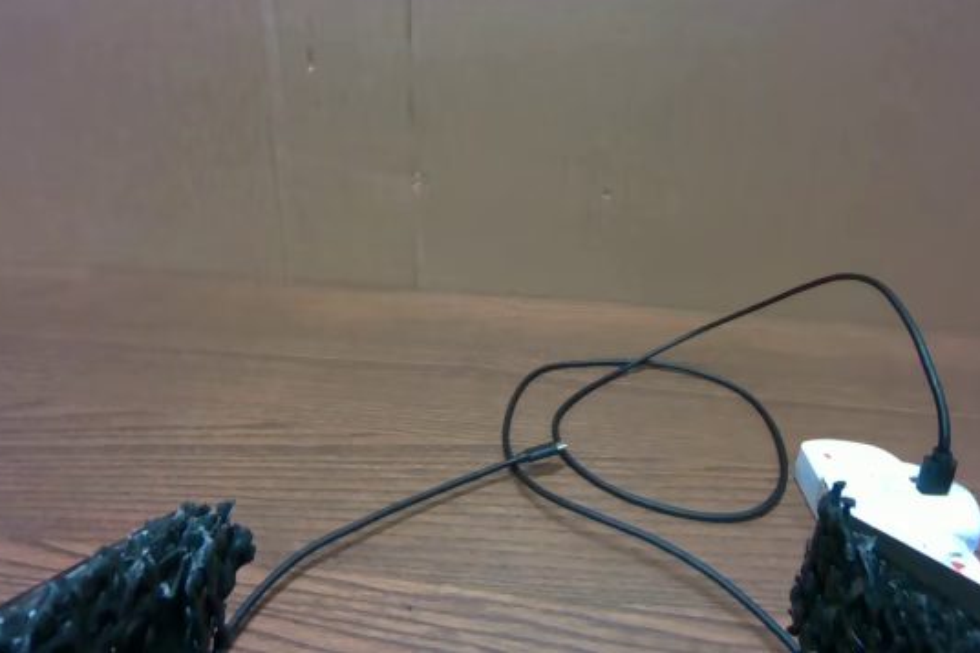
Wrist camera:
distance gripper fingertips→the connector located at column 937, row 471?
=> roughly 27.8cm
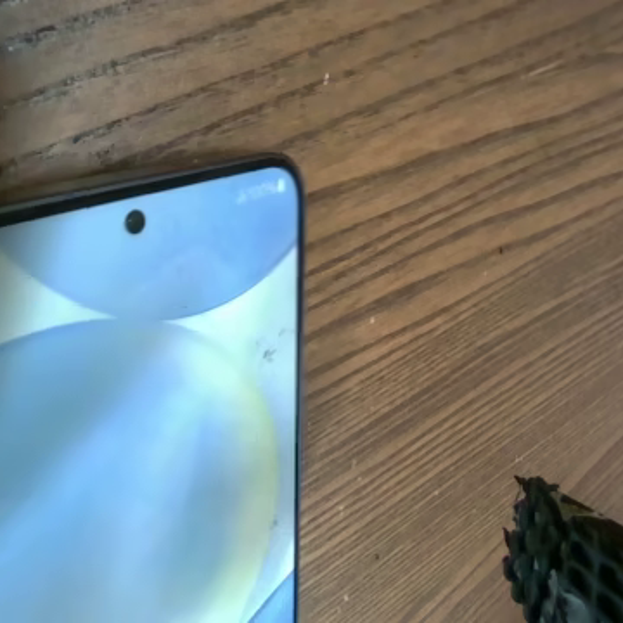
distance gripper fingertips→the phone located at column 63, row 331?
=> roughly 4.3cm
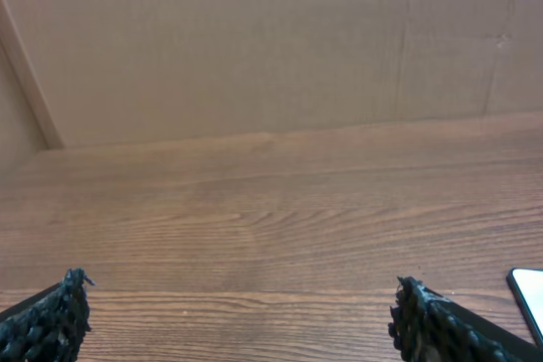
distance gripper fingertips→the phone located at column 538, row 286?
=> roughly 29.4cm
